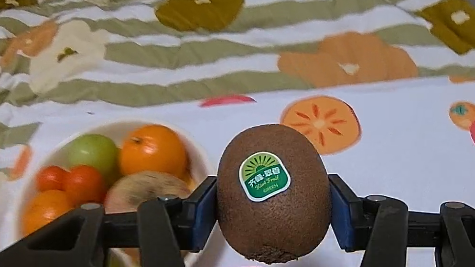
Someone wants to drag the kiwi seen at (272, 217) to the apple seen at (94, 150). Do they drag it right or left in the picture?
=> left
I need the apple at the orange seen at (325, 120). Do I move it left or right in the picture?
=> right
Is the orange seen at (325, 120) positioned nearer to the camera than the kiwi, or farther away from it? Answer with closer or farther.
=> farther
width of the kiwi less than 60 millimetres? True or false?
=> true
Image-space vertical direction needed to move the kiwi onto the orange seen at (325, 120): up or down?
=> up
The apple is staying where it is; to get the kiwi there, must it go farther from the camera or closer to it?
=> farther
